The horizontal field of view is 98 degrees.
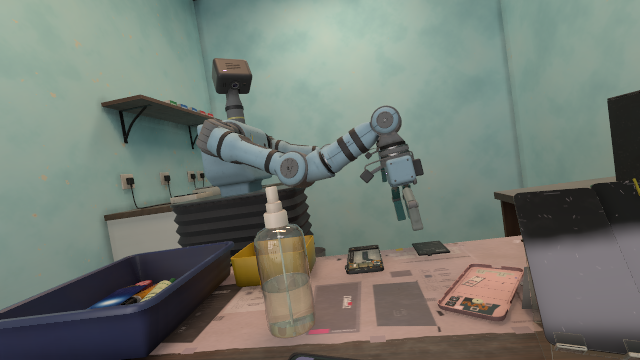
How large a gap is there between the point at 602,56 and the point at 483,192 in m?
1.20

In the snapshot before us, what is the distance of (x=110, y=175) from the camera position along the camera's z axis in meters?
1.49

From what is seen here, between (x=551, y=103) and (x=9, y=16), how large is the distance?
2894 millimetres

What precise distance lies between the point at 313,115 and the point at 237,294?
217.9cm

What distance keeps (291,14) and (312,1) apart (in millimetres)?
214

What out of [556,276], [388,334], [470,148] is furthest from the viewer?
[470,148]

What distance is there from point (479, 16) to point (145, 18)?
255.2cm

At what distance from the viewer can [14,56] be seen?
113.6 cm

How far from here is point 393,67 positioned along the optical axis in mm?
2427

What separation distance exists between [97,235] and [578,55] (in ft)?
9.01

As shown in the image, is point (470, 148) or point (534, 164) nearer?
point (534, 164)

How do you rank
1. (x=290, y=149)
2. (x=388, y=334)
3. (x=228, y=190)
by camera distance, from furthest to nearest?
(x=290, y=149) → (x=228, y=190) → (x=388, y=334)

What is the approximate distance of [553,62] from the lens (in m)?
1.80

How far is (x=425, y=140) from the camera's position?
2427 millimetres

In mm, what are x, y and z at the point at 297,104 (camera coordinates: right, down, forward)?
(-205, -686, 2559)

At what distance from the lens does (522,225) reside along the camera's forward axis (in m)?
0.29

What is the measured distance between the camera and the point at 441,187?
2431mm

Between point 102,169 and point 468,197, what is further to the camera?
point 468,197

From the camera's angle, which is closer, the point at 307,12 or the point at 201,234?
the point at 201,234

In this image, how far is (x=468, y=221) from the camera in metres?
2.42

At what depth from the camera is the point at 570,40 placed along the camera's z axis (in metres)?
1.64

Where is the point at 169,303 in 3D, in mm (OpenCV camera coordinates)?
(-214, 176, 401)

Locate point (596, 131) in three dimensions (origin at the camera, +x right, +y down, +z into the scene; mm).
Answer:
(1529, -268, 1556)
